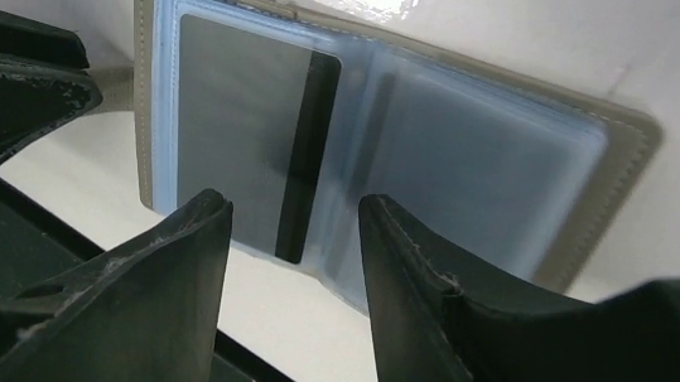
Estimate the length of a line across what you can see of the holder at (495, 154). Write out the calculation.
Actual size: about 15.8 cm
Opposite edges: (133, 89), (596, 244)
Apparent size = sqrt((596 - 133)^2 + (244 - 89)^2) = 488 px
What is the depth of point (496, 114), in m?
0.13
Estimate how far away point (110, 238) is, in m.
0.25
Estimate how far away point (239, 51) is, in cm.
15.4
